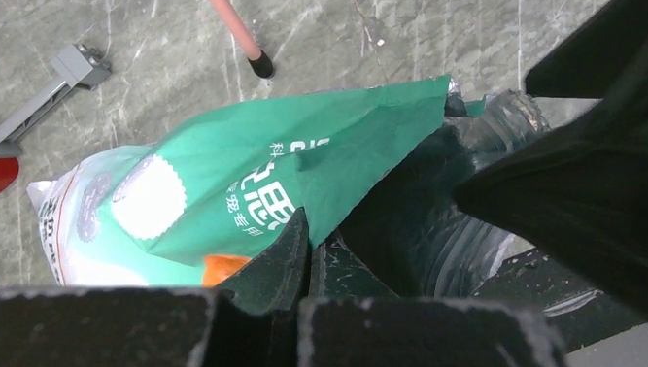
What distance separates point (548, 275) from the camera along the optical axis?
431 mm

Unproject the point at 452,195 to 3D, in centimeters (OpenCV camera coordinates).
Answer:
(4.9, 0.5, 15.8)

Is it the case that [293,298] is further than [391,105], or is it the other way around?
[391,105]

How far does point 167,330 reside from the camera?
0.108 ft

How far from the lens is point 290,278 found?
0.086 m

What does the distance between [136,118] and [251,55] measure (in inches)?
5.52

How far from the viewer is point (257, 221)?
0.544ft

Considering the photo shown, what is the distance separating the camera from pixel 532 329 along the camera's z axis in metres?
0.032

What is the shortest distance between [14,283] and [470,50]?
0.533 metres

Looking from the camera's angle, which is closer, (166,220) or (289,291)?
(289,291)

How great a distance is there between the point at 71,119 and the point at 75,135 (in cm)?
1.6

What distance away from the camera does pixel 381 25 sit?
0.411 meters

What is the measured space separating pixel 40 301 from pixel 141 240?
0.184 metres

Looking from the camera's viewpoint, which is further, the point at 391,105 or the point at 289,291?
the point at 391,105

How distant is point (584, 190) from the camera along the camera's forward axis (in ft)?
0.371

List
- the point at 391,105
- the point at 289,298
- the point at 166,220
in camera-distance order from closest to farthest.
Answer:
the point at 289,298
the point at 391,105
the point at 166,220

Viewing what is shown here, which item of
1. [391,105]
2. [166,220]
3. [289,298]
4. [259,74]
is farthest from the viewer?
[259,74]

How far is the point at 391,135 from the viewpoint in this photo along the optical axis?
0.144m

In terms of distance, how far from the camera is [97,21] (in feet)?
1.373

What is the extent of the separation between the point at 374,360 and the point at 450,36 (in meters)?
0.429

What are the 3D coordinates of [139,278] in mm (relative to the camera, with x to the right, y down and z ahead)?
(-95, 49, 220)

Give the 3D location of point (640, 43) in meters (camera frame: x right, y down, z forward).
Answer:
(0.120, -0.053, 0.152)

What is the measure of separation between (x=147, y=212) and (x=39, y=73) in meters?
0.329
